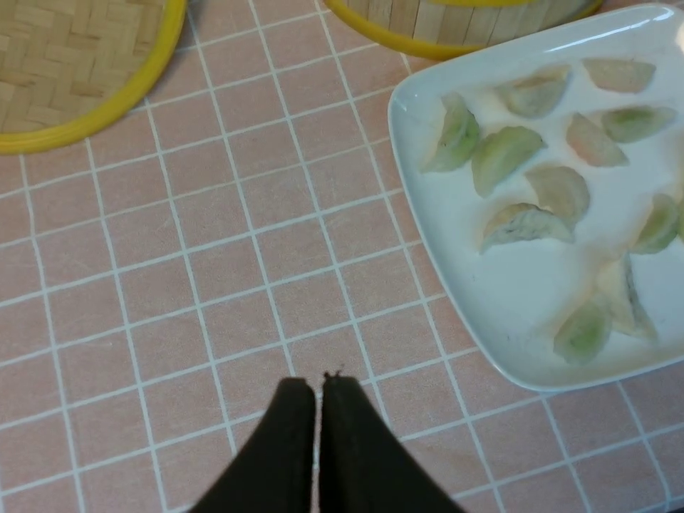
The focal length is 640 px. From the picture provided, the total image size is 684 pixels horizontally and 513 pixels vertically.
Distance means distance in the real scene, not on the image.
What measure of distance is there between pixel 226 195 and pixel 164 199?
0.04 meters

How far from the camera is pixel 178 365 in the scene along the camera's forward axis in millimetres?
400

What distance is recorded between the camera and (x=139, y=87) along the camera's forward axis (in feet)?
1.49

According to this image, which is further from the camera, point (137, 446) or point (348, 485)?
point (137, 446)

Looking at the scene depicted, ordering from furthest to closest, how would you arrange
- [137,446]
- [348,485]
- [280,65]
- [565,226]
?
1. [280,65]
2. [565,226]
3. [137,446]
4. [348,485]

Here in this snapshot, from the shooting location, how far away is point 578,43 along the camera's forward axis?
0.47m

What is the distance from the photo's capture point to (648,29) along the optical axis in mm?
468

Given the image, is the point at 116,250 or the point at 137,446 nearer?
the point at 137,446

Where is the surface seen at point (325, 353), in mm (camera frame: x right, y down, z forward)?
(-11, 62, 405)

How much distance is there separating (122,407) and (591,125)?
14.13 inches

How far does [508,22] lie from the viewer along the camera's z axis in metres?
0.45

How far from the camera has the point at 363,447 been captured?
3.50 inches

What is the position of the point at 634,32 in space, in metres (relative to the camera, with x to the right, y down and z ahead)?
(0.204, -0.157, 0.469)

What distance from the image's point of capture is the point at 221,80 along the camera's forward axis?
1.537 feet

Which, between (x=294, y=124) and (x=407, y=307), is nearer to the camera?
(x=407, y=307)

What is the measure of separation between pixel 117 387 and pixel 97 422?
23 millimetres

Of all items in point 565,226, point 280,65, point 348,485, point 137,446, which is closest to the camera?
point 348,485

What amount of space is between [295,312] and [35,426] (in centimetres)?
17.5

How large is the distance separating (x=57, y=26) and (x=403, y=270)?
0.31m

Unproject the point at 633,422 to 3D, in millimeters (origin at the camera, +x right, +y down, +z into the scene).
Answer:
(174, 99, 397)

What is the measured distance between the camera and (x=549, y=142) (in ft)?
1.47

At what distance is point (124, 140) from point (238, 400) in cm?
20.2

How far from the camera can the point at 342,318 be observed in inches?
16.26
